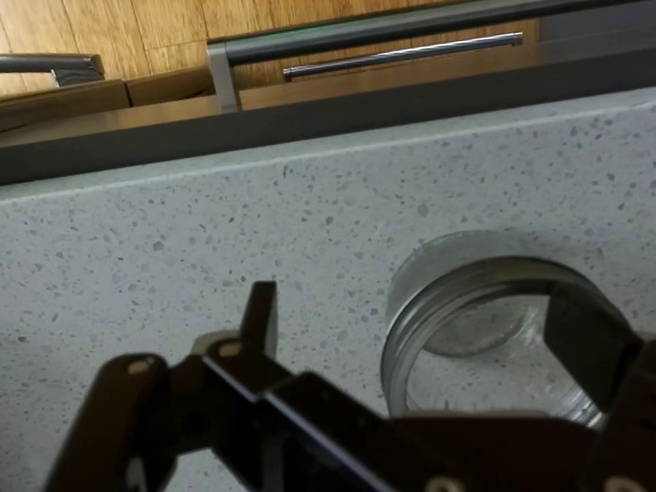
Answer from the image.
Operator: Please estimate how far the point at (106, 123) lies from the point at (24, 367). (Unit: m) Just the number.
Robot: 0.140
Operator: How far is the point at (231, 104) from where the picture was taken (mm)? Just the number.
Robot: 269
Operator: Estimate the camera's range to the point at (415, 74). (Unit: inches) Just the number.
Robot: 10.5
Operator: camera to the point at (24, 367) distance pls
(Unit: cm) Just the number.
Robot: 25.0
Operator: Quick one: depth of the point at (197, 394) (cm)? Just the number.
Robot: 11.1
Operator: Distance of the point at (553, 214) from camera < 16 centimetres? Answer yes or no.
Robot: no
